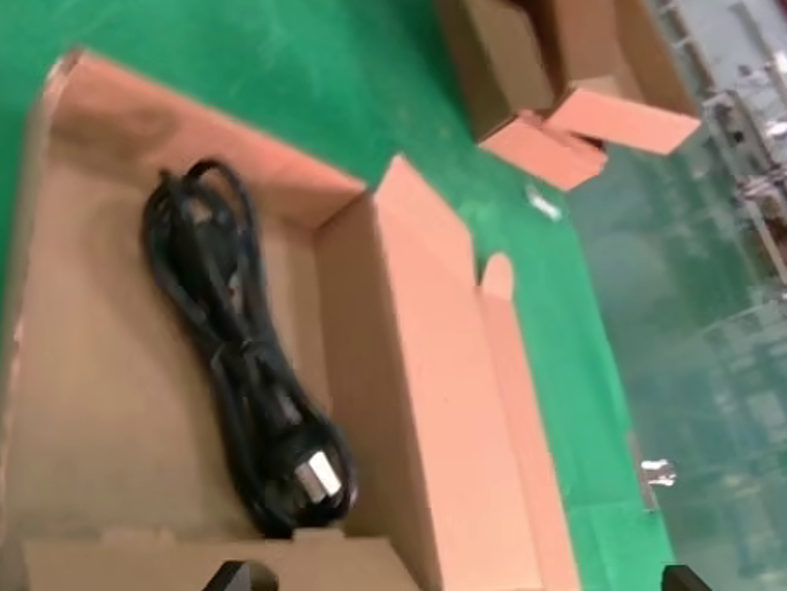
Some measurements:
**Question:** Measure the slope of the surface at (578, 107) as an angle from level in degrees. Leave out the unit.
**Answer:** 87

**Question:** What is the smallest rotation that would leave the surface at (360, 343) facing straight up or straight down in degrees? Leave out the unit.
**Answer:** 81

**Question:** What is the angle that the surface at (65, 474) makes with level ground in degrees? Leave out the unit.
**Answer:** 2

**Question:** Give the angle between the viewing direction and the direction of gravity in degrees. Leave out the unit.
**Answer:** 53

